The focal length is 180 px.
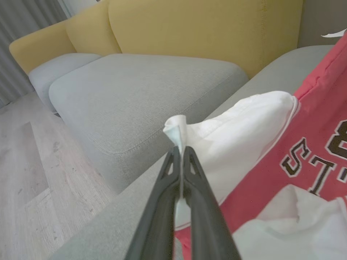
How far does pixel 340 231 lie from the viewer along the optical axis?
142mm

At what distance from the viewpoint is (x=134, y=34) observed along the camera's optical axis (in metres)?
1.088

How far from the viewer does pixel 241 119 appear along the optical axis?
0.129 metres

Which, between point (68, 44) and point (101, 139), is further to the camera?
point (68, 44)

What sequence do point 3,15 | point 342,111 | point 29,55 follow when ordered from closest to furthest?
point 342,111
point 29,55
point 3,15

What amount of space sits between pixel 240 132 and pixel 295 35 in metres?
0.794

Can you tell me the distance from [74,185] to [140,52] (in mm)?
864

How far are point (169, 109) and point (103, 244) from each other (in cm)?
33.8

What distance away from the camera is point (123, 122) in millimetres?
474

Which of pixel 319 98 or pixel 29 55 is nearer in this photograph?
pixel 319 98

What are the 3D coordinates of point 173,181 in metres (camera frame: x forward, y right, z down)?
(0.077, 0.000, 0.023)

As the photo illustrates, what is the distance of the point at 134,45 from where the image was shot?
1161mm

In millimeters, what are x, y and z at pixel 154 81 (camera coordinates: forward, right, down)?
(597, -61, -160)

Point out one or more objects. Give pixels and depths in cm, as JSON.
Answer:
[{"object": "white sleeve", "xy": [238, 122], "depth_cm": 12.7}]

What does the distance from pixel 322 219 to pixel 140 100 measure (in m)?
0.475

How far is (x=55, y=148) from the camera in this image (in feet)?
3.874

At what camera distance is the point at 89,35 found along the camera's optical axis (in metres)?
1.592

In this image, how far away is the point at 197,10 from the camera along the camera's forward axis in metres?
0.675
